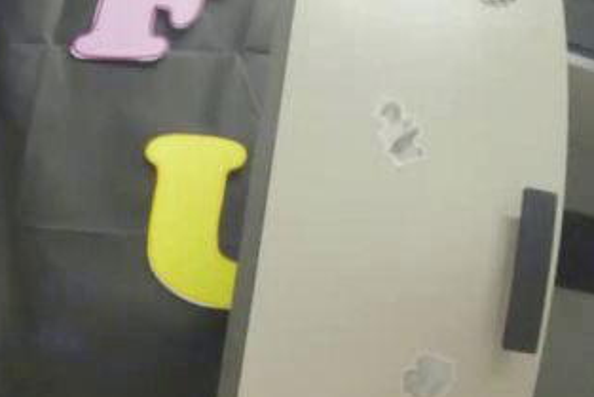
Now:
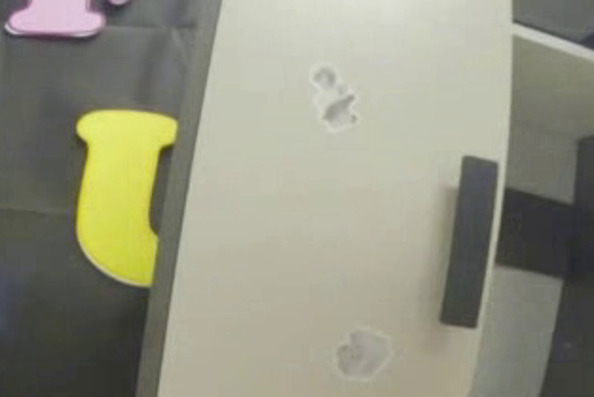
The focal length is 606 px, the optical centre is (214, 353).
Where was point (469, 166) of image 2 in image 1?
[529, 197]
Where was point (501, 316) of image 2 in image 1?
[561, 340]
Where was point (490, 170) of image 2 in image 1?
[549, 200]
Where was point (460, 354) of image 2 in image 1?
[520, 377]
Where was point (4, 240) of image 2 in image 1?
[78, 260]
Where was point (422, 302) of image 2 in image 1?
[485, 329]
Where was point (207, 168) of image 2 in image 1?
[282, 198]
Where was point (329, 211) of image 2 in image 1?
[396, 241]
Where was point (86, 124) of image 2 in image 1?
[154, 148]
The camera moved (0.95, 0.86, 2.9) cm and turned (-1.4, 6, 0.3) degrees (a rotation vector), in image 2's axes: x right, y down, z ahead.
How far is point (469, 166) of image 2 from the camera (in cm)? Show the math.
Match in image 1: (529, 197)
Lens distortion: too large to triangulate
Estimated depth ~ 41.2 cm
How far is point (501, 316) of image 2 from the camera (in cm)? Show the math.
Match in image 1: (561, 340)
Lens distortion: too large to triangulate
Estimated depth ~ 69.9 cm
